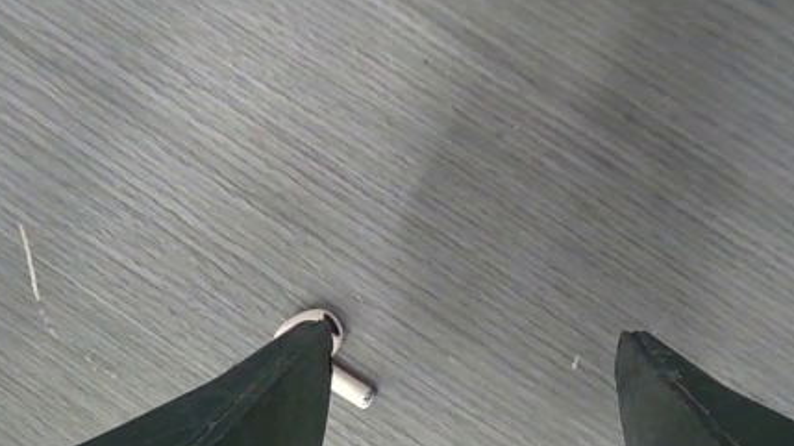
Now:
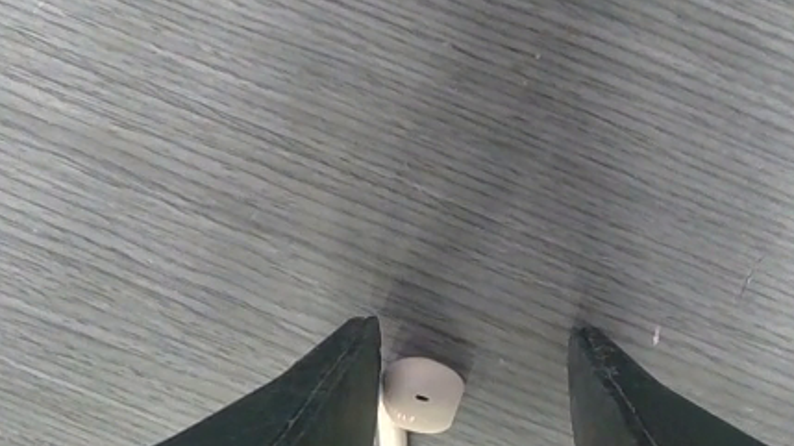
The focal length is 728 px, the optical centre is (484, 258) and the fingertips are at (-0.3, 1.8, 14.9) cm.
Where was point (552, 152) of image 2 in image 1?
[515, 203]
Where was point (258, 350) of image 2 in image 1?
[266, 312]
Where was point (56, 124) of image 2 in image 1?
[148, 109]
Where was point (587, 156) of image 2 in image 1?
[542, 211]
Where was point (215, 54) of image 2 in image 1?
[276, 80]
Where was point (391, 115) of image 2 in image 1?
[398, 151]
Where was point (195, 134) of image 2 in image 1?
[250, 136]
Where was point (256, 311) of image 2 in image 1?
[270, 282]
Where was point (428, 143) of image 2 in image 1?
[422, 177]
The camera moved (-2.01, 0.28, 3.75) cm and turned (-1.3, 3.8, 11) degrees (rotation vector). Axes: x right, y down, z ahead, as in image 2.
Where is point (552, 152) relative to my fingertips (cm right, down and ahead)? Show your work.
Match in image 1: (515, 203)
Lens distortion: small
With the camera's turn undone = (515, 203) rotated by (1.3, -3.8, -11) degrees = (454, 186)
Shift in x = 454 - 552 = -98 px
Pixels from centre = 454 - 484 = -30 px
Depth = (focal length · move right - pixels from centre · move ahead) / shift = (728 · (-2.01) - (-30) · 3.75) / (-98) = (-1463.28 - (-112.5)) / (-98) = -1350.78 / (-98) = 13.8 cm
Right of the camera = (x - centre x) · depth / focal length = (552 - 484) · 13.8 / 728 = 1.3 cm
Down from the camera = (y - centre y) · depth / focal length = (152 - 258) · 13.8 / 728 = -2.0 cm
From the fingertips = (right, down, depth) - fingertips = (1.3, -2.0, 13.8) - (-0.3, 1.8, 14.9) = (1.6, -3.8, -1.1) cm
Between the fingers? no
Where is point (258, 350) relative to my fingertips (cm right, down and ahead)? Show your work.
Match in image 1: (266, 312)
Lens distortion: small
With the camera's turn undone = (266, 312) rotated by (1.3, -3.8, -11) degrees = (226, 343)
Shift in x = 226 - 258 = -32 px
Pixels from centre = 226 - 484 = -258 px
Depth = (focal length · move right - pixels from centre · move ahead) / shift = (728 · (-2.01) - (-258) · 3.75) / (-32) = (-1463.28 - (-967.5)) / (-32) = -495.78 / (-32) = 15.5 cm
Right of the camera = (x - centre x) · depth / focal length = (258 - 484) · 15.5 / 728 = -4.8 cm
Down from the camera = (y - centre y) · depth / focal length = (350 - 258) · 15.5 / 728 = 2.0 cm
From the fingertips = (right, down, depth) - fingertips = (-4.8, 2.0, 15.5) - (-0.3, 1.8, 14.9) = (-4.5, 0.2, 0.6) cm
Between the fingers? maybe
